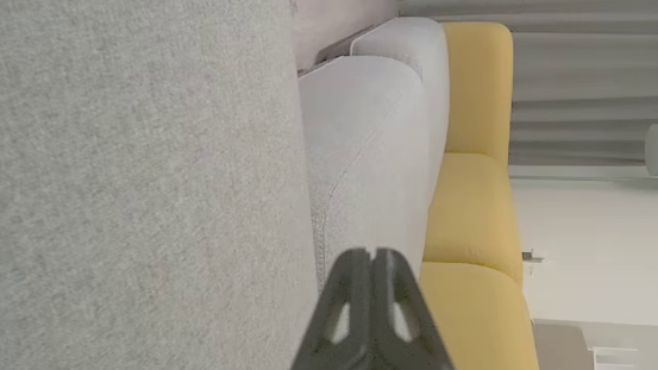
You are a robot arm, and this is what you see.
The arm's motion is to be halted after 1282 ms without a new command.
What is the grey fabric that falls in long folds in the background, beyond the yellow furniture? The grey folded fabric is a curtain.
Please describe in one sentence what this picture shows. The picture shows a sideways view of an indoor seating area with grey upholstery close to the camera, lighter grey cushions, yellow upholstered seating and a dark gripper at the bottom edge.
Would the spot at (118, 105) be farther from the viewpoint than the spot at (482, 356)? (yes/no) No.
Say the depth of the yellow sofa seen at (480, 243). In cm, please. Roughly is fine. 184 cm.
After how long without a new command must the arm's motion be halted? 1282 ms
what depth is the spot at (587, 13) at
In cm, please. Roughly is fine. 336 cm.
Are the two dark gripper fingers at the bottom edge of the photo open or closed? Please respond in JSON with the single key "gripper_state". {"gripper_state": "closed"}
